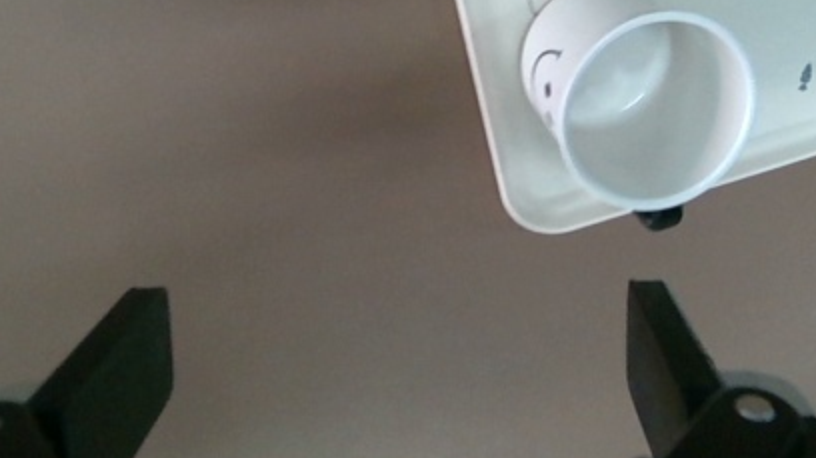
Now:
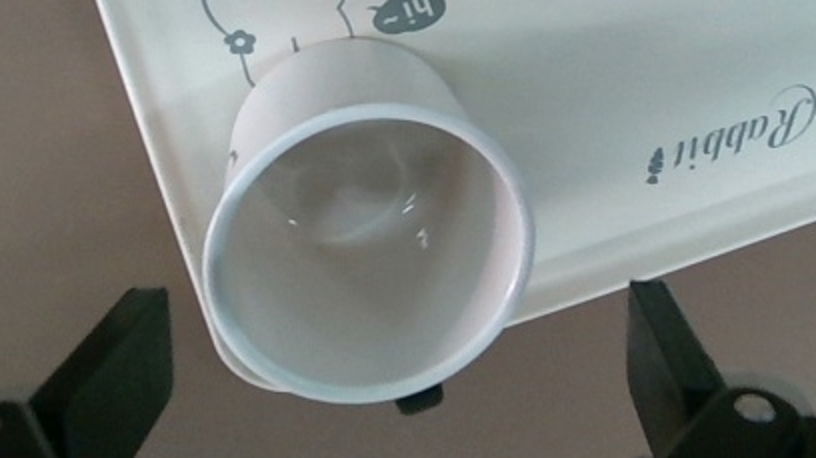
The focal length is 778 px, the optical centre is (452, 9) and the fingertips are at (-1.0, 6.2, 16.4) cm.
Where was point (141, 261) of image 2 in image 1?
[449, 138]
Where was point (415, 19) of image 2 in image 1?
out of view
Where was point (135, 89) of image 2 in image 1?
[464, 14]
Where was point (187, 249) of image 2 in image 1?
[489, 127]
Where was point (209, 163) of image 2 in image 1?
[502, 67]
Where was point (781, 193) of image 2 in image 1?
out of view
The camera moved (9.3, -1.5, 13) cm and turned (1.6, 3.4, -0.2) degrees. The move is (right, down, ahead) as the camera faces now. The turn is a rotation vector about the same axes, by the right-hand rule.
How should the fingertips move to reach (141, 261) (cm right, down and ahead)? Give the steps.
Same point in image 1: (449, 138)
Lens distortion: small
With the camera's turn undone = (449, 138) rotated by (-1.6, -3.4, 0.2) degrees = (402, 161)
Parallax in x = 402 - 141 = 261 px
Pixels from centre = 402 - 452 = -50 px
Depth = (focal length * move right - pixels from centre * move ahead) / parallax = (778 * 9.3 - (-50) * 13) / 261 = (7235.4 - (-650)) / 261 = 7885.4 / 261 = 30.2 cm
Right of the camera ≈ -12.2 cm
Down from the camera ≈ 9.9 cm
Offset = (right, down, depth) - fingertips = (-12.2, 9.9, 30.2) - (-1.0, 6.2, 16.4) = (-11.2, 3.7, 13.8) cm
Between the fingers? no
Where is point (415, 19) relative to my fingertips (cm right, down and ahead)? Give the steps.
Same point in image 1: out of view, so can't triangulate
Depth by eye ≈ 29.7 cm
Right of the camera = (x - centre x) * depth / focal length = (415 - 452) * 29.7 / 778 = -1.4 cm
Down from the camera = (y - centre y) * depth / focal length = (19 - 9) * 29.7 / 778 = 0.4 cm
Offset = (right, down, depth) - fingertips = (-1.4, 0.4, 29.7) - (-1.0, 6.2, 16.4) = (-0.4, -5.8, 13.3) cm
Between the fingers? no
